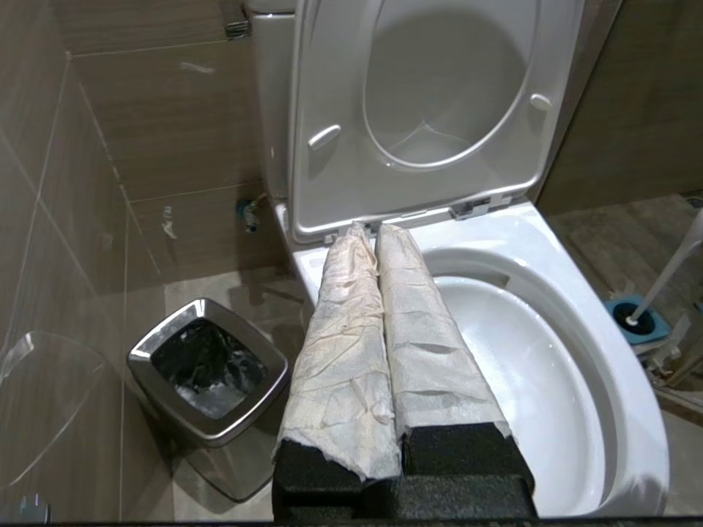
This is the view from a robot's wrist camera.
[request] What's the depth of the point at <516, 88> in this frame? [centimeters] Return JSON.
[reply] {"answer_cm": 61.1}
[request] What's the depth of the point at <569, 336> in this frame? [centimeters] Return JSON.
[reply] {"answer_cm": 65.8}
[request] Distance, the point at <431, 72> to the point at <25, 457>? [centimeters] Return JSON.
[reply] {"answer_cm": 56.2}
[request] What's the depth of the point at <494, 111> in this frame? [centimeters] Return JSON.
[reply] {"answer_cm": 62.8}
